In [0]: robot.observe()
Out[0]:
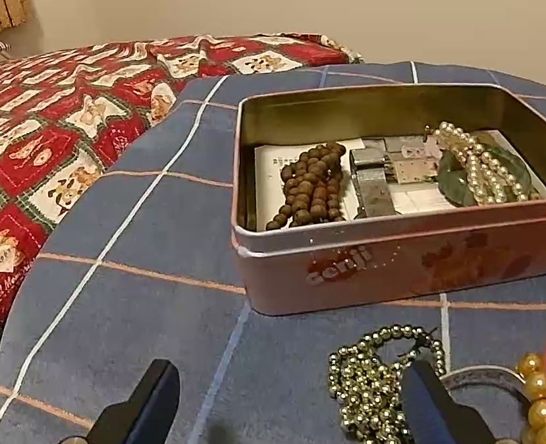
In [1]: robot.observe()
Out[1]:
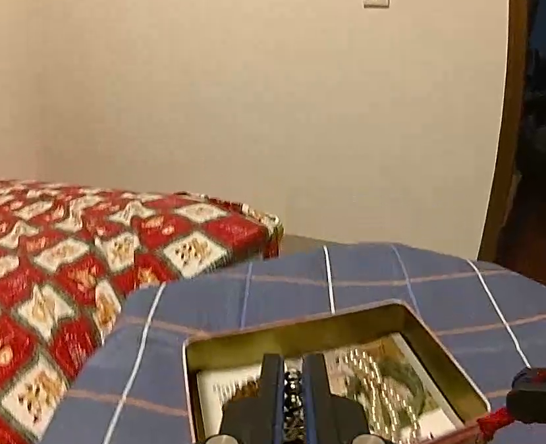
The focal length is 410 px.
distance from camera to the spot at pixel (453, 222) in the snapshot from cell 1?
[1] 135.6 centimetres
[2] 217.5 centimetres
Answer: [1]
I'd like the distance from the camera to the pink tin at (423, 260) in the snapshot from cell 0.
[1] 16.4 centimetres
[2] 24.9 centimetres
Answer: [1]
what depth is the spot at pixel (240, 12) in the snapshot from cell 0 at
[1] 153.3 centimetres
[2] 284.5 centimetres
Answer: [1]
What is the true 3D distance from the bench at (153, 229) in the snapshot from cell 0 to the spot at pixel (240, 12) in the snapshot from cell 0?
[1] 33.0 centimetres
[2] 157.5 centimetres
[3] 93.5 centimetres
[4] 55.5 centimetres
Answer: [2]
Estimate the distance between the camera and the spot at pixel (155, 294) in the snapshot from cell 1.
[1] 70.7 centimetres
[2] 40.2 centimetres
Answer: [2]
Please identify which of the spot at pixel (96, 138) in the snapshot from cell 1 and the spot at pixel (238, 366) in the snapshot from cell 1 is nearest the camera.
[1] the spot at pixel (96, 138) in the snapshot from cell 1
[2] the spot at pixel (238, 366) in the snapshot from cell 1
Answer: [2]
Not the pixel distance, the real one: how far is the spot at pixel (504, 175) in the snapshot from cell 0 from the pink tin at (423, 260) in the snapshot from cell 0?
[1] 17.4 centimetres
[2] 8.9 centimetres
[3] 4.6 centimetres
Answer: [2]
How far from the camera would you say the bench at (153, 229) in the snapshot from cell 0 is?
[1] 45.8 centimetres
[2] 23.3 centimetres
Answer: [2]
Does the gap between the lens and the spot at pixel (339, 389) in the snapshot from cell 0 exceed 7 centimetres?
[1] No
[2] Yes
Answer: [2]
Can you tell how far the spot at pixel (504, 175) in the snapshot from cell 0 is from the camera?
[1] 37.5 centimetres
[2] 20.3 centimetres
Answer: [2]
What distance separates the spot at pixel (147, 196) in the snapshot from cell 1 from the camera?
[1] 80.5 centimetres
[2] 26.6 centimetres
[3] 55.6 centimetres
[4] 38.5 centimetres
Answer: [1]
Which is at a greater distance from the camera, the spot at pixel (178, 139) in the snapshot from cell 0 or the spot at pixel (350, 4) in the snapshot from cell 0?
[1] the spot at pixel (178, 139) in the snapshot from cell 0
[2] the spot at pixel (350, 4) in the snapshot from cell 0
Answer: [2]
